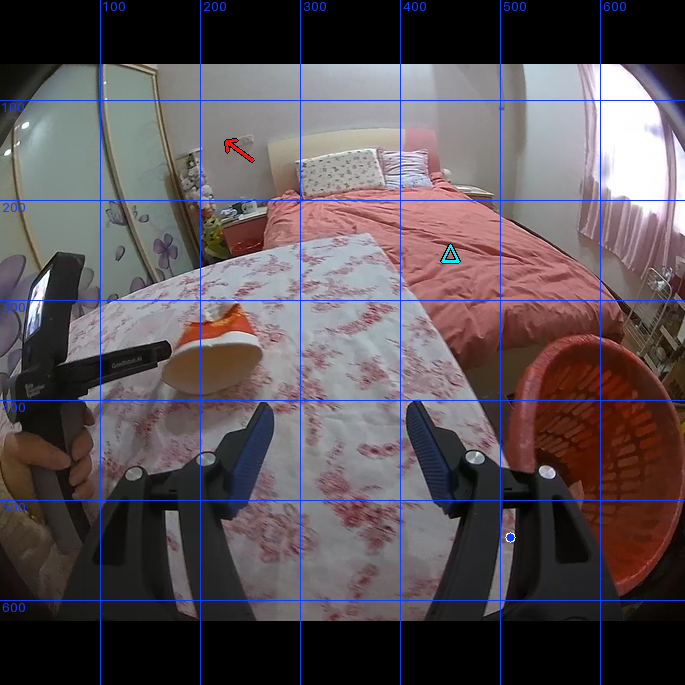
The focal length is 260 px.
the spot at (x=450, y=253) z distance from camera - 91cm
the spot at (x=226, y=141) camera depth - 159cm
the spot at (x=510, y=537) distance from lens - 10cm
